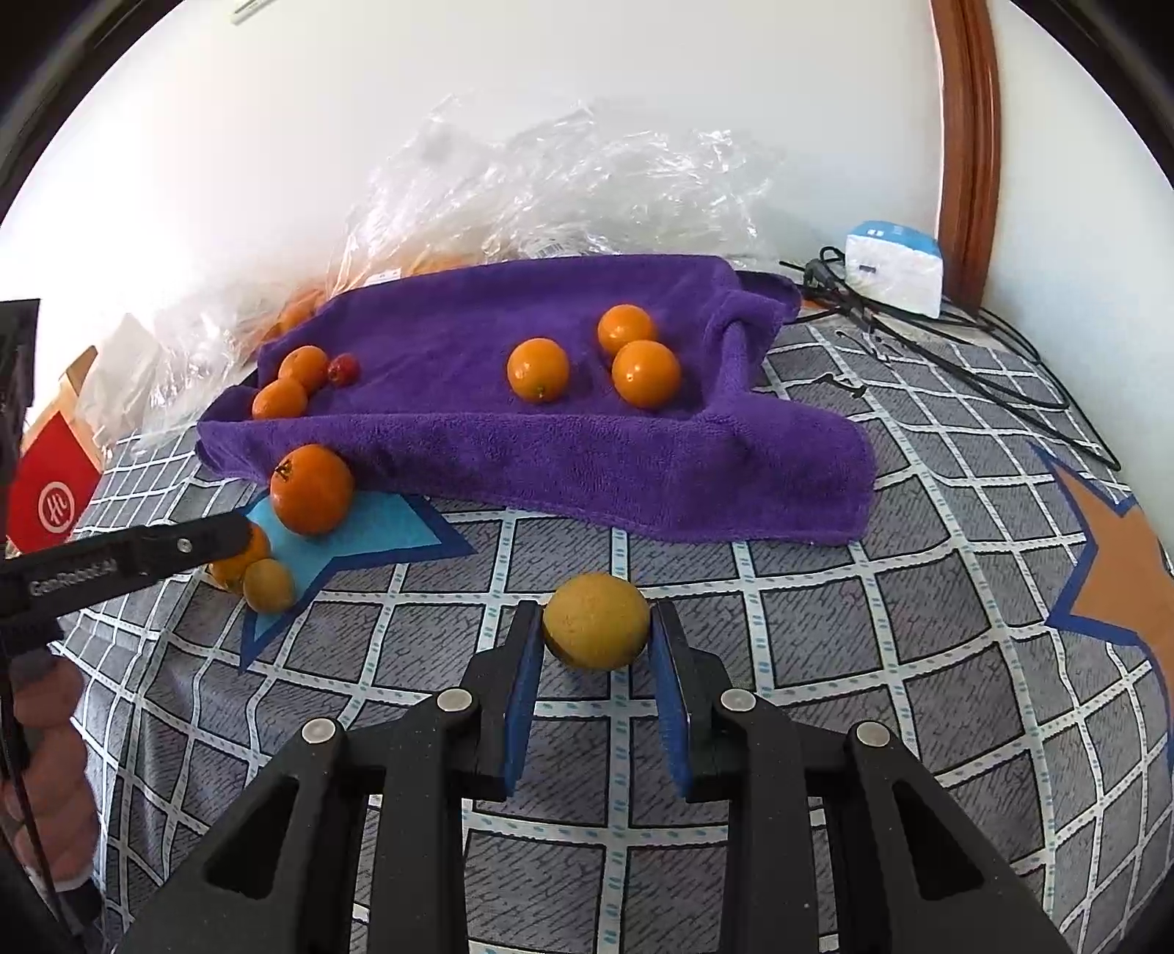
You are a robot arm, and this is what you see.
### When adding a border on one side to centre the blue star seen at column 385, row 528, which side is left without a border, left or right?
right

### For a person standing opposite the camera and facing it, which side of the yellow-brown round fruit seen at column 596, row 617 is the small red fruit seen at column 344, row 369 on from their point of view, right or left?
right

### Measuring distance in pixels from the image's bottom edge, which of the small red fruit seen at column 344, row 369 or the blue star is farther?
the small red fruit

### If this were one lens of a stereo pair, which would show the larger disparity between left and right images: the blue star or the yellow-brown round fruit seen at column 596, row 617?
the yellow-brown round fruit

### If the yellow-brown round fruit seen at column 596, row 617 and the blue star swapped places, would the yellow-brown round fruit seen at column 596, row 617 look bigger to the camera afterward?
no

### If the small red fruit seen at column 344, row 369 and the yellow-brown round fruit seen at column 596, row 617 traded places in a tray, with the yellow-brown round fruit seen at column 596, row 617 moving to where the small red fruit seen at column 344, row 369 is, which way in the image would the yellow-brown round fruit seen at column 596, row 617 move, left or right?
left

